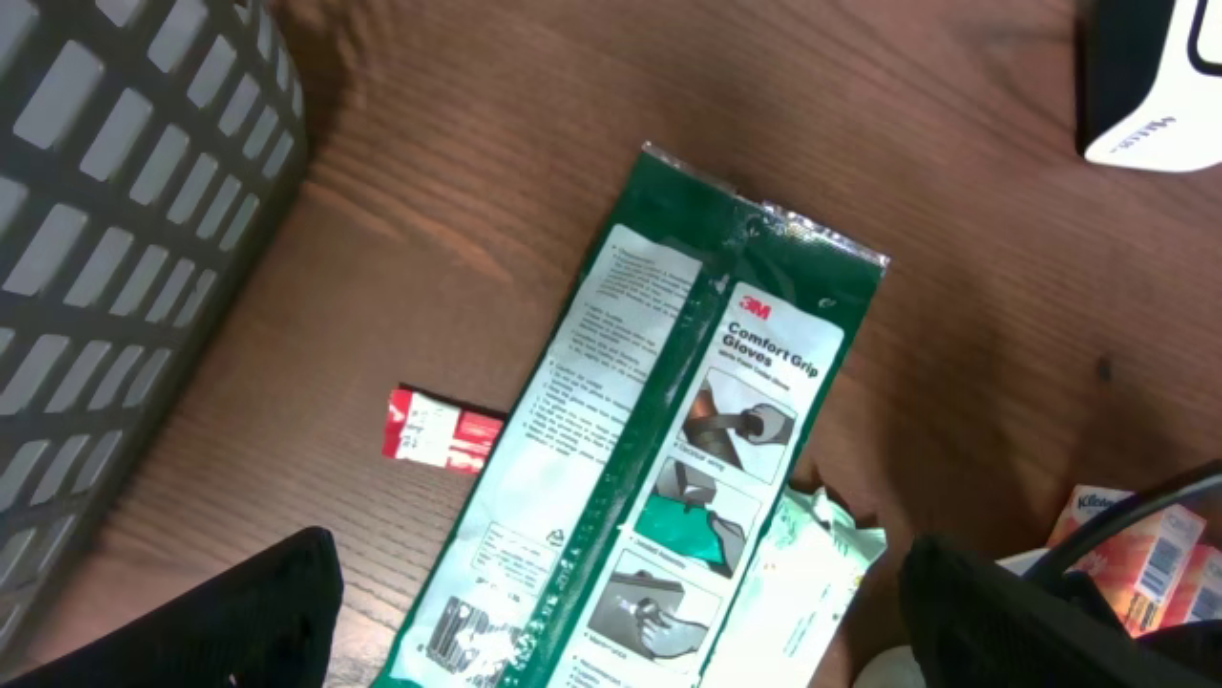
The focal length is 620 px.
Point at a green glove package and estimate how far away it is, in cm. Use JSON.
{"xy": [583, 595], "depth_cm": 28.3}
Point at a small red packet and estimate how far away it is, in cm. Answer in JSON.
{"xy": [443, 430], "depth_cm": 30.4}
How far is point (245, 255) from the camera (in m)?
0.28
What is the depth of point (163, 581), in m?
0.29
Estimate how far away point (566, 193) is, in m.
0.33
